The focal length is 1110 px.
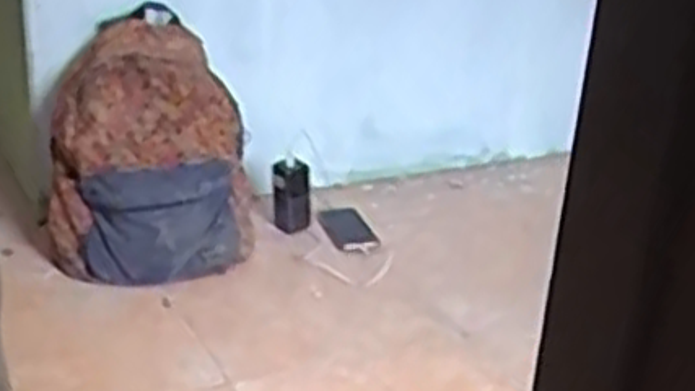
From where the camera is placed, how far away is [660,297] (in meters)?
0.657

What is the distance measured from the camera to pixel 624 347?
2.402ft

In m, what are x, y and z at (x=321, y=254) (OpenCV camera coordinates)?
(-0.044, 0.101, 1.888)

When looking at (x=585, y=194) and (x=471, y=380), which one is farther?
(x=471, y=380)

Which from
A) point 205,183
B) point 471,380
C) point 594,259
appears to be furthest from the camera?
point 205,183

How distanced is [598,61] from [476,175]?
1.433 m

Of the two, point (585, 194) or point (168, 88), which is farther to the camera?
point (168, 88)

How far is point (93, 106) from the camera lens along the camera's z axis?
173.8 centimetres

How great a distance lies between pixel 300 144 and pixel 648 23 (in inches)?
52.52

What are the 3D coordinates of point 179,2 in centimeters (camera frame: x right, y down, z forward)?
(-27.1, -31.2, 181.1)

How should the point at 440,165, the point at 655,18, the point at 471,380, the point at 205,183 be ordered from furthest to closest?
1. the point at 440,165
2. the point at 205,183
3. the point at 471,380
4. the point at 655,18

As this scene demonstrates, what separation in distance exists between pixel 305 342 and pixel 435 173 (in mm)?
590

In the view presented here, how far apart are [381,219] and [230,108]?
0.411 metres

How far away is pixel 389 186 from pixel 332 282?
13.32 inches

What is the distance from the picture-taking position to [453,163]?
2.261 m

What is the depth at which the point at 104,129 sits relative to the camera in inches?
68.45

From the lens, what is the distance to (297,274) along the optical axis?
6.064 ft

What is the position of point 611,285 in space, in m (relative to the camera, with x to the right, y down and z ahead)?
(0.173, 0.059, 0.721)

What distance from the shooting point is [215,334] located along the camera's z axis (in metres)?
1.705

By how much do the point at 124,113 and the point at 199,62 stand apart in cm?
14.2

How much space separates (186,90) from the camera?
1.733 meters

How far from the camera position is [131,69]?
5.739 ft

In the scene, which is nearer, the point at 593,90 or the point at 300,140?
the point at 593,90
